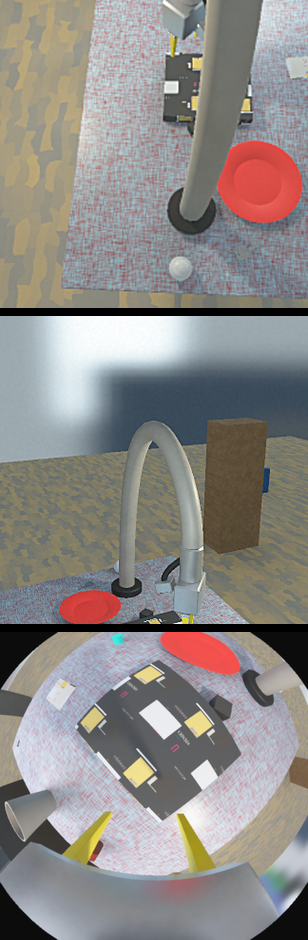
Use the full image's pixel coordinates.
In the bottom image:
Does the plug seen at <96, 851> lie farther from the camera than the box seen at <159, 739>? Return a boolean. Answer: True
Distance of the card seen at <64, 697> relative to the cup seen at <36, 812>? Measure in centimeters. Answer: I'd say 21.4 centimeters.
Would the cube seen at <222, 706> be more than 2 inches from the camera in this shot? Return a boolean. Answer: True
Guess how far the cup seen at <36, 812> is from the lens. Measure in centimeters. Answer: It's roughly 11.3 centimeters from the lens.
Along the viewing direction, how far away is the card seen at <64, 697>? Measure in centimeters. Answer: I'd say 11.5 centimeters.
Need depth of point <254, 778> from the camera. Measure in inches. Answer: Maybe 6.1 inches.
